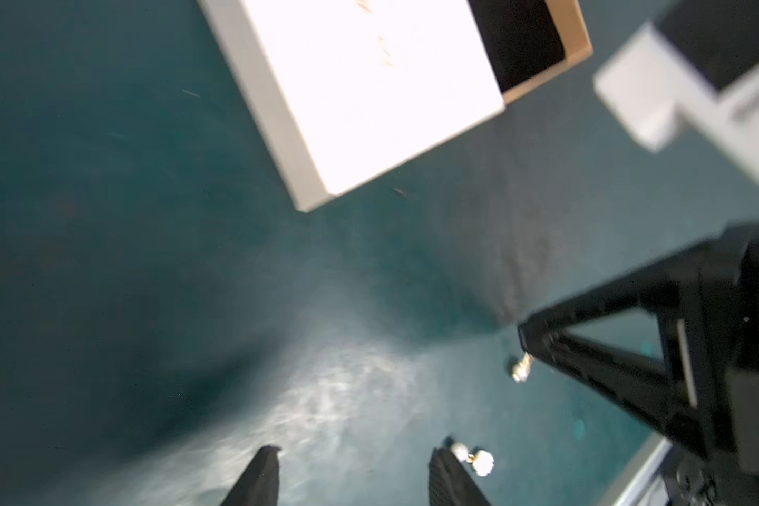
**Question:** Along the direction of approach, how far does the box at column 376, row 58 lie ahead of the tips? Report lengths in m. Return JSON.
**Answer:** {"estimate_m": 0.082}

